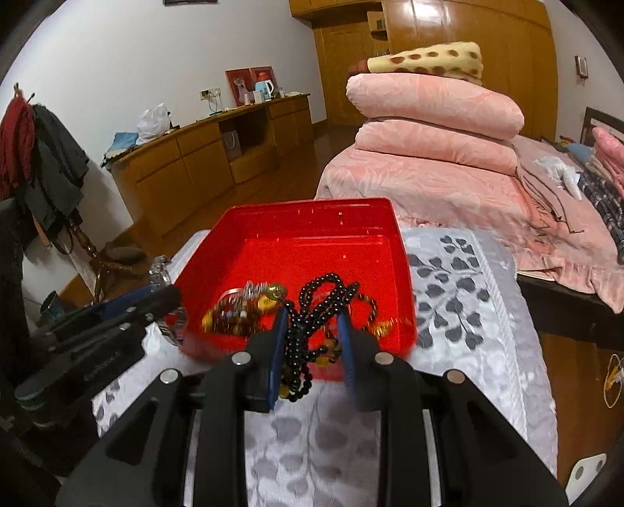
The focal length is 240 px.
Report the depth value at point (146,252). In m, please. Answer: 1.385 m
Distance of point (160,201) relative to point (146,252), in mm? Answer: 382 mm
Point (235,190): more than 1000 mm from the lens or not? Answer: yes
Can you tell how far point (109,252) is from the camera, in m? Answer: 1.180 m
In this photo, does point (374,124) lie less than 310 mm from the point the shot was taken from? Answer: no
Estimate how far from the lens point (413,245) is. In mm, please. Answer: 333 mm
